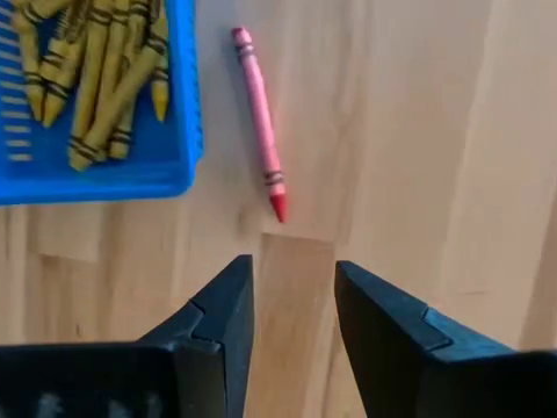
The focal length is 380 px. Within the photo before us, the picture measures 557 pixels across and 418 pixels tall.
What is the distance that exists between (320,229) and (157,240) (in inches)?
3.41

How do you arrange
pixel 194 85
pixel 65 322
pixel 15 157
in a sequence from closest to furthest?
pixel 194 85, pixel 15 157, pixel 65 322

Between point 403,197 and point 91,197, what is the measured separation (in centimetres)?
13.8

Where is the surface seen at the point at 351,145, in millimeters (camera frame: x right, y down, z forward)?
(35, -31, 183)

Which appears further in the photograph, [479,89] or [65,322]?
[65,322]

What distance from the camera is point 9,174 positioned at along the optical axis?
176mm

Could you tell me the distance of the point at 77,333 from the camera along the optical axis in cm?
21.1

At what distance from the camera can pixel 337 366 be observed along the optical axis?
0.651ft

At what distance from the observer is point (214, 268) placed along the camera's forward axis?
0.650ft

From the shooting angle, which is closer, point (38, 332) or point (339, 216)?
point (339, 216)

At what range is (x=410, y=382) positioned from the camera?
65 millimetres

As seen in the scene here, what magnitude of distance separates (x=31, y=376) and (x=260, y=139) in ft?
0.515

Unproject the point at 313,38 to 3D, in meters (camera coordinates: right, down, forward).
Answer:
(0.017, -0.080, 0.178)

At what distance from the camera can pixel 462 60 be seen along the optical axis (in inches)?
6.83

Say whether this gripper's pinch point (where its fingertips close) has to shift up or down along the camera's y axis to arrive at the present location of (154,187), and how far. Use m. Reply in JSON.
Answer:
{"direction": "up", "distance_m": 0.026}

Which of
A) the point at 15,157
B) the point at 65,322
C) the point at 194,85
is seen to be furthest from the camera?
the point at 65,322

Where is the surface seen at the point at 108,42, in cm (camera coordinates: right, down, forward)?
(-8.1, -8.0, 17.6)

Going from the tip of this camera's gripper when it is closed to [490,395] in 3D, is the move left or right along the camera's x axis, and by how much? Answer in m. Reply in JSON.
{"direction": "right", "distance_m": 0.018}

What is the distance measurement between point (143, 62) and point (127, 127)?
0.106 ft

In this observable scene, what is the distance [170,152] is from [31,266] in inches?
4.24

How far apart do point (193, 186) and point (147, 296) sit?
66 mm

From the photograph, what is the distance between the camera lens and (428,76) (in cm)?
17.6

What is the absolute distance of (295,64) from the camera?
0.181m

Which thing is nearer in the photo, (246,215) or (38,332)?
(246,215)

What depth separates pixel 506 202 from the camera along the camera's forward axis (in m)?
0.180

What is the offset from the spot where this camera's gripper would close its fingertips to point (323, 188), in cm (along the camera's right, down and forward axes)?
(1.4, -2.9, 7.8)

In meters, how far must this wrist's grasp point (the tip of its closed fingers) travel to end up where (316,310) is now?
0.093
